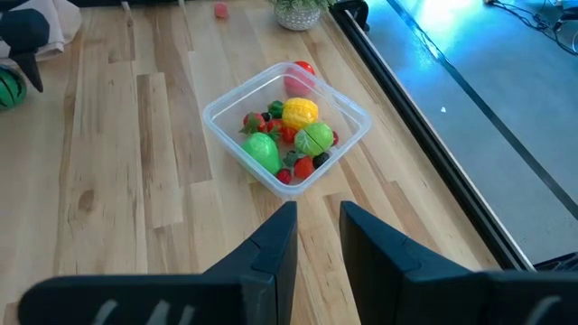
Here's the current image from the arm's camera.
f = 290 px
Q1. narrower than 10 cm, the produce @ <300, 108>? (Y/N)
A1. Y

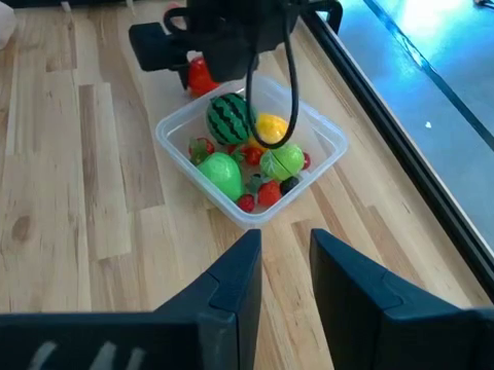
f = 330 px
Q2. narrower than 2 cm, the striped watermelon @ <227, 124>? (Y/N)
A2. N

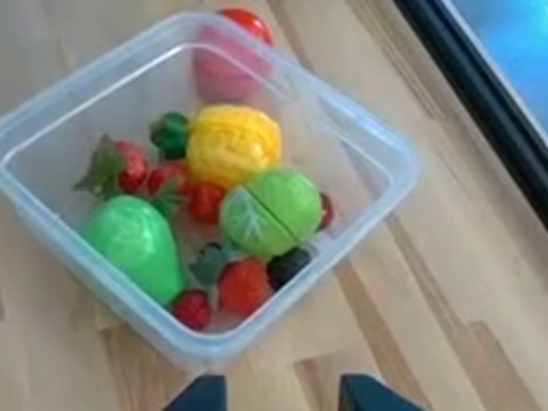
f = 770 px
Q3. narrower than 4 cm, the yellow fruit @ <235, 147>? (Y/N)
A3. N

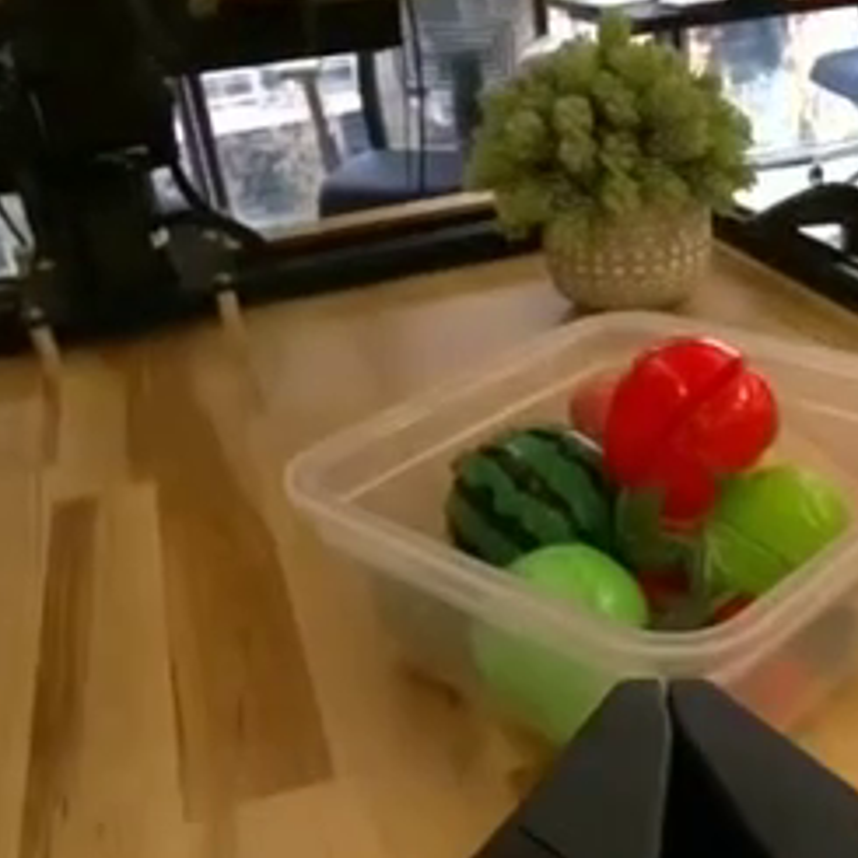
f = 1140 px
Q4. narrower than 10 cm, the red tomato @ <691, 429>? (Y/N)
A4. Y

